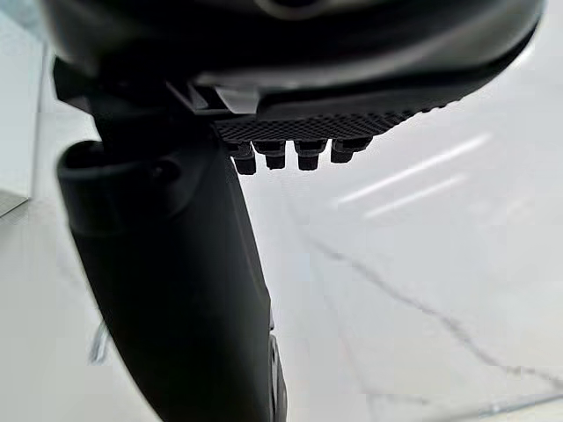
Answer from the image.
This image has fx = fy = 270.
Input: Let me know the depth of pixel x=96, y=295. Reply in plain English.
Output: That's 4.4cm.
Input: So how far is pixel x=113, y=328 from pixel x=383, y=129? Reply in plain English.
Output: Around 7.8cm, point to point.
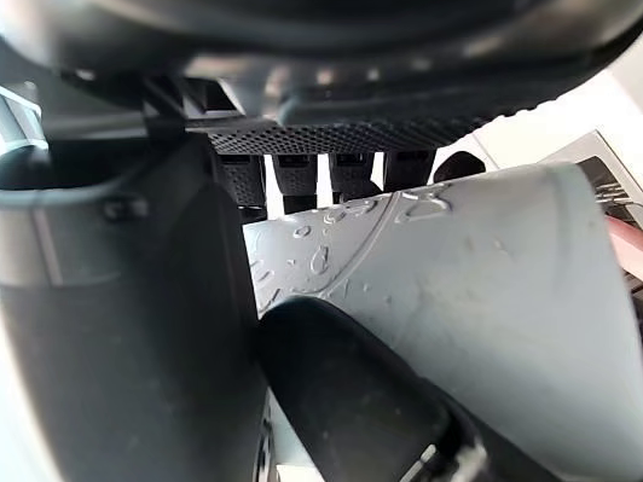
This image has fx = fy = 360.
Input: Let me know the depth of pixel x=461, y=318. Reply in plain English.
Output: That's 6.8cm.
Input: So how far is pixel x=56, y=272 from pixel x=581, y=50? Reply in plain English.
Output: Around 7.2cm, point to point.
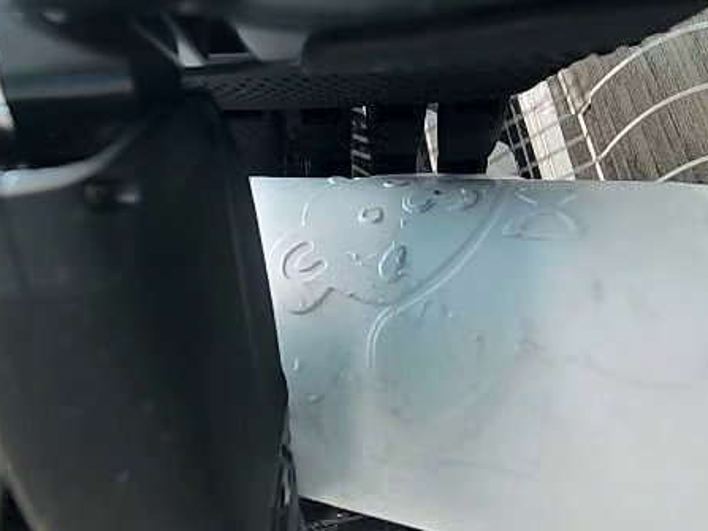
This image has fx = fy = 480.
Input: Let me know the depth of pixel x=498, y=506. Reply in plain English.
Output: That's 7.5cm.
Input: So how far is pixel x=705, y=233 from pixel x=347, y=227? Reply in plain English.
Output: Around 5.9cm, point to point.
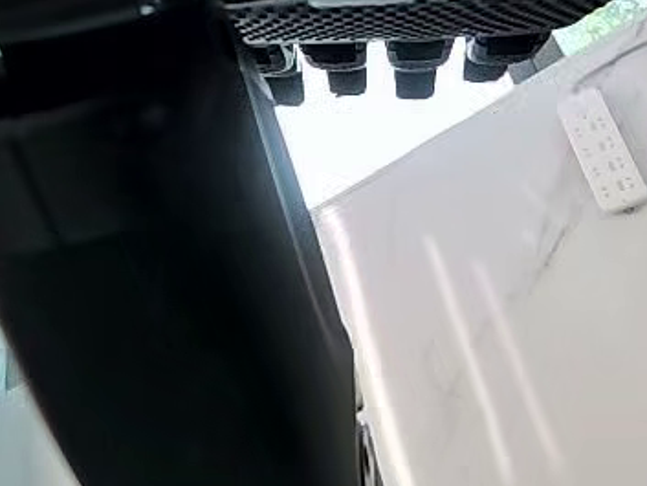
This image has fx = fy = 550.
Input: Let me know the depth of pixel x=591, y=77. Reply in plain English.
Output: That's 92.5cm.
Input: So how far is pixel x=585, y=244 from pixel x=591, y=77? Reply in plain English.
Output: Around 30.4cm, point to point.
